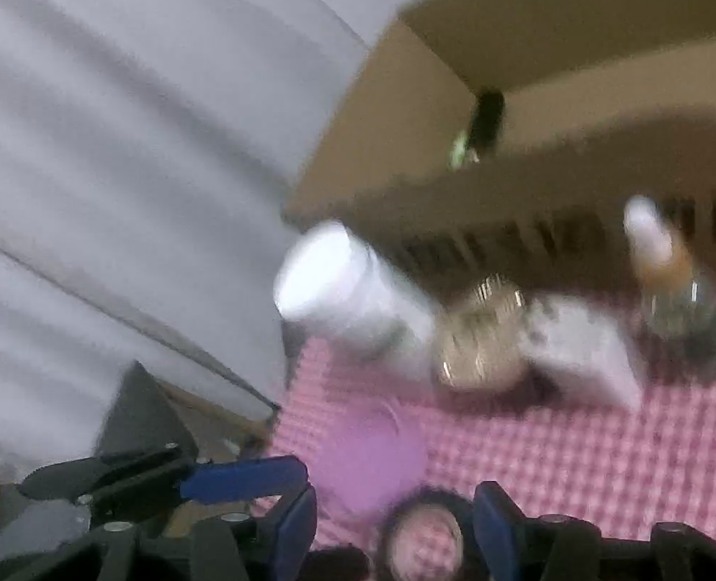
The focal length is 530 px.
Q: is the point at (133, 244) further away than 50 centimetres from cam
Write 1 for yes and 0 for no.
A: 1
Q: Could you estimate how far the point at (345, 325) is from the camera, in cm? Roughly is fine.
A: Estimated at 25 centimetres.
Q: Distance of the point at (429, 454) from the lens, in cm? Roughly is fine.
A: The point at (429, 454) sits about 27 centimetres away.
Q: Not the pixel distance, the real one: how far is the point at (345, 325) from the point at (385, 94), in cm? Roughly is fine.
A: About 19 centimetres apart.
